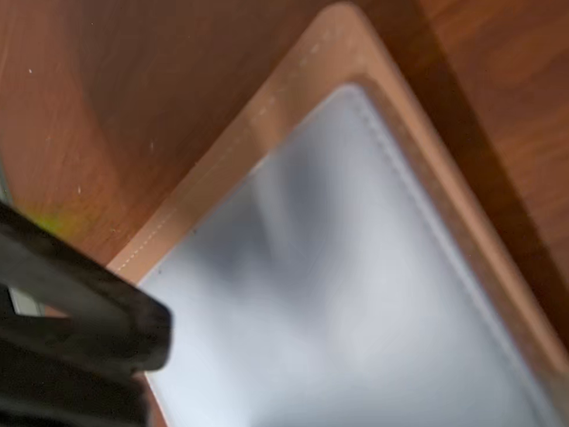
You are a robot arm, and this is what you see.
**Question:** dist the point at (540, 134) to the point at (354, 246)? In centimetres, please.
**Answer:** 3.1 centimetres

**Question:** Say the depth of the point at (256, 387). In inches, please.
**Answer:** 3.6 inches

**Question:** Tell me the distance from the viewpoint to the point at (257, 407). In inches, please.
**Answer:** 3.6 inches

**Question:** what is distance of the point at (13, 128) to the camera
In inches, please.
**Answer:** 7.2 inches

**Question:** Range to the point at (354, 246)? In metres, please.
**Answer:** 0.072 metres

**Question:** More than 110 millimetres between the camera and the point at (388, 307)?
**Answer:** No

